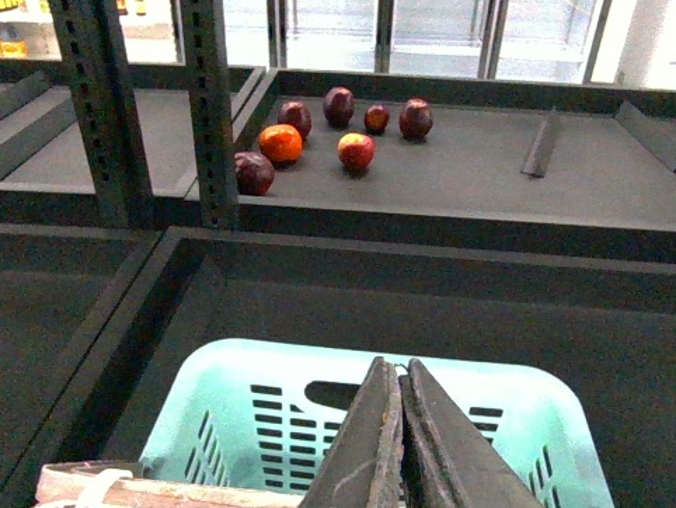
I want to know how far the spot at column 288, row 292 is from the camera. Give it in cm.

80.2 centimeters

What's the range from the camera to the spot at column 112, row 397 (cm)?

59.6 centimeters

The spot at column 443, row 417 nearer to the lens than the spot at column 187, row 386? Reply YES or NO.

YES

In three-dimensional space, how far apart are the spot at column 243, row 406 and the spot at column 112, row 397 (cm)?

22.3 centimeters

